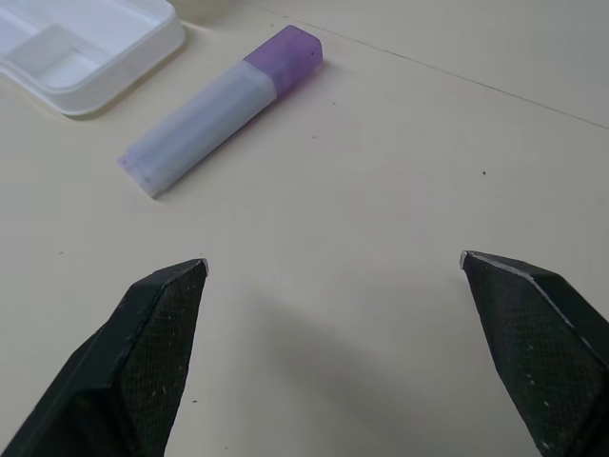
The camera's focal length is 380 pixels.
Question: Need depth of pixel [389, 61] from the camera.
Answer: Roughly 193 mm.

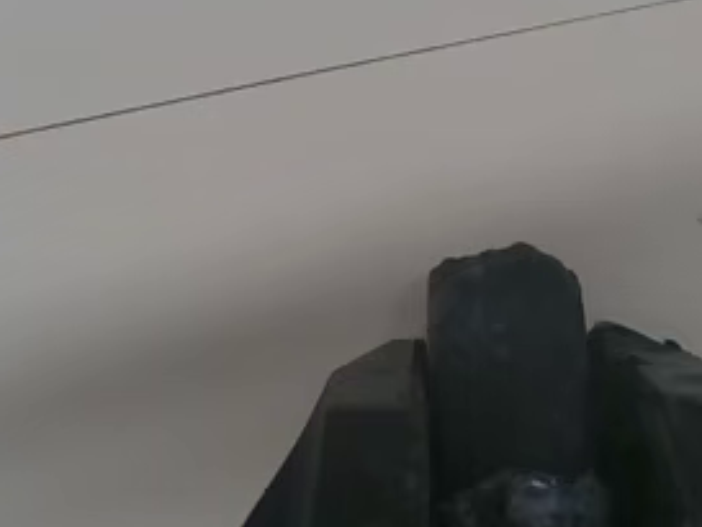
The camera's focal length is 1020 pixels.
Question: Need depth of pixel [353, 201] from the camera.
Answer: Roughly 113 mm.

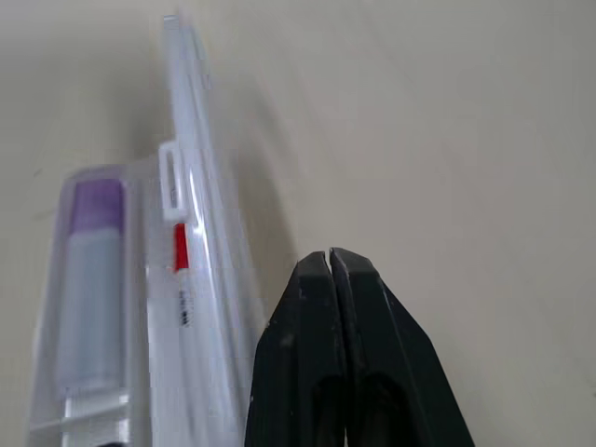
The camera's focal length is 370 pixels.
Question: Need depth of pixel [301, 300] from the camera.
Answer: Roughly 70 mm.

